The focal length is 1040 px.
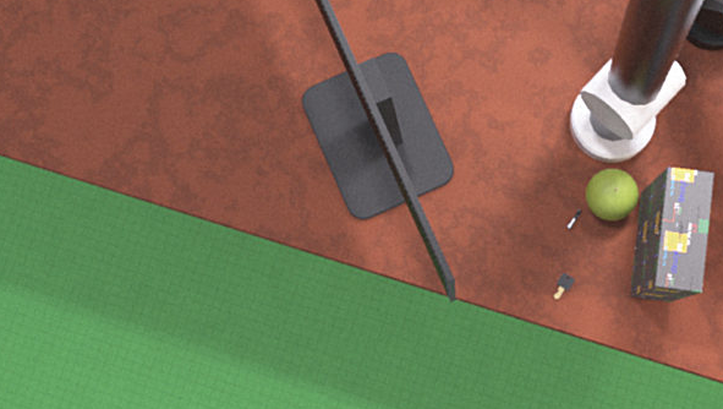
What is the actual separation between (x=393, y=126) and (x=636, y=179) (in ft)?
1.240

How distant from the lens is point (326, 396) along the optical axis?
2452 mm

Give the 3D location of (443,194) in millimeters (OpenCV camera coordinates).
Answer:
(122, -15, 1545)

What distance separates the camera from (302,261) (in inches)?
98.65

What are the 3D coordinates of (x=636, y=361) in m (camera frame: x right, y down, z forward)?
(0.639, 0.365, 2.396)

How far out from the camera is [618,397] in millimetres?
2388

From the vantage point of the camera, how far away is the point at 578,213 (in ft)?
4.969

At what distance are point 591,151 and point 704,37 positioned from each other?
0.775 feet

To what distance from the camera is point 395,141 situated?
4.997ft

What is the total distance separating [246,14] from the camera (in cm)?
161.5

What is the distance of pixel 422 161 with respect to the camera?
1545mm

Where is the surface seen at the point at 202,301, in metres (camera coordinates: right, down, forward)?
(-0.380, 0.233, 2.514)

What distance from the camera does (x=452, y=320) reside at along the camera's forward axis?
8.042 ft

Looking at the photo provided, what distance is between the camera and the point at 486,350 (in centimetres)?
243.3

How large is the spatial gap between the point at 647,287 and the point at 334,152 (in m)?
0.499

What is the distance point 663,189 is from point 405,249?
394 mm
